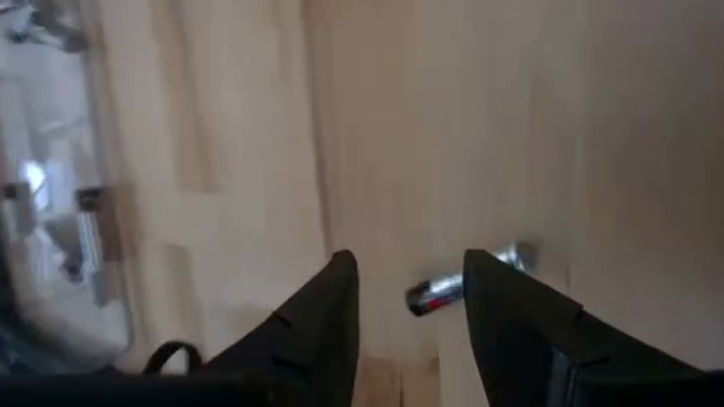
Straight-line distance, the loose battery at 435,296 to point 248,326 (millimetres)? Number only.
106

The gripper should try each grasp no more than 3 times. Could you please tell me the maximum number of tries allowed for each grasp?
3 tries

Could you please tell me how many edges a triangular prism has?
A triangular prism has nine edges.

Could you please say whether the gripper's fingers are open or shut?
The gripper's fingers are open, with a gap between them.

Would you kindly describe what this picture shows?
A blurry view past two dark gripper fingers shows a shiny cylindrical object on a pale wooden surface, with a cluttered light-coloured area at the left.

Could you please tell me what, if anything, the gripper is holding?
Nothing is clearly held

